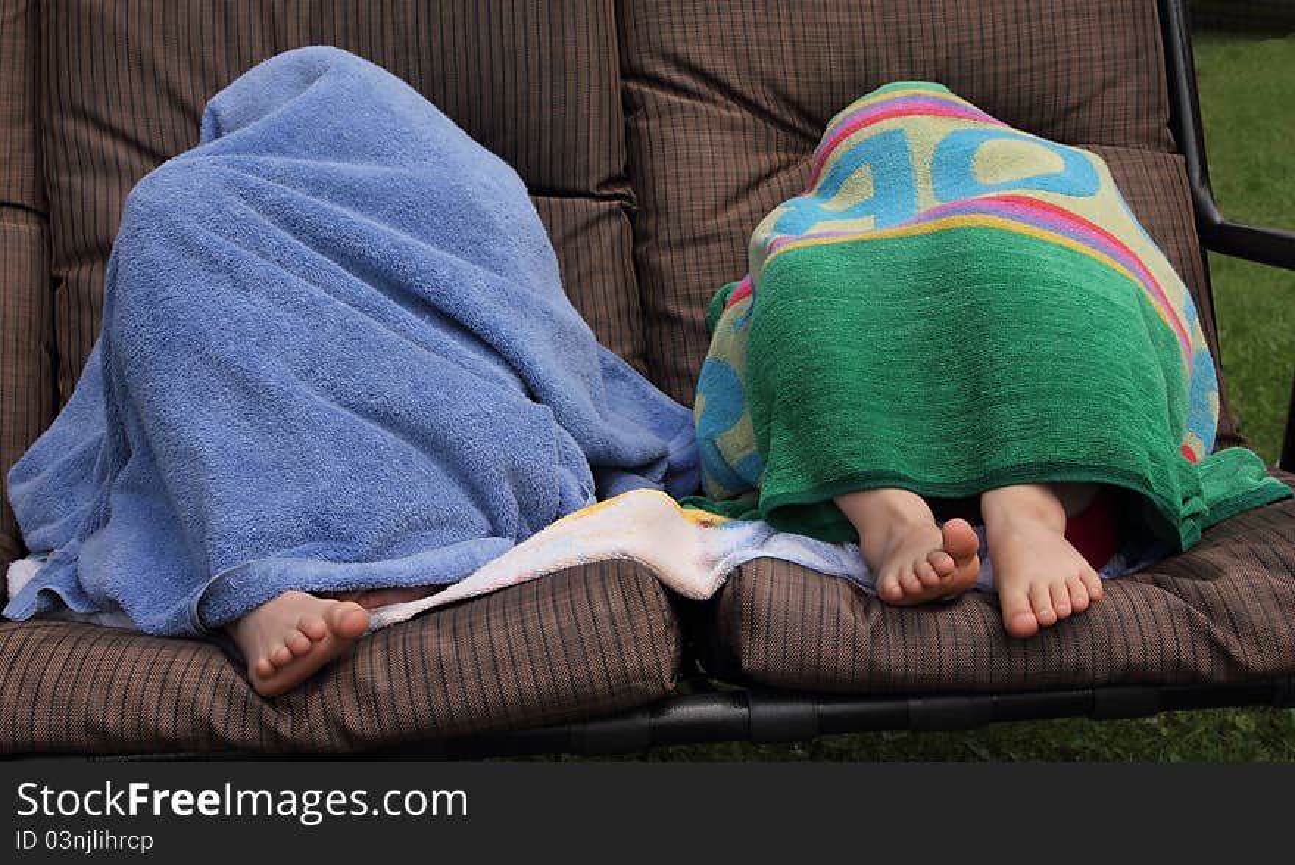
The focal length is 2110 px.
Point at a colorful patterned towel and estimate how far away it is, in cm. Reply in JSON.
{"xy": [958, 334], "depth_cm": 214.0}
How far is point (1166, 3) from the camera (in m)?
2.833
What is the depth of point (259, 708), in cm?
194.2
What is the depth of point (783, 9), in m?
2.719
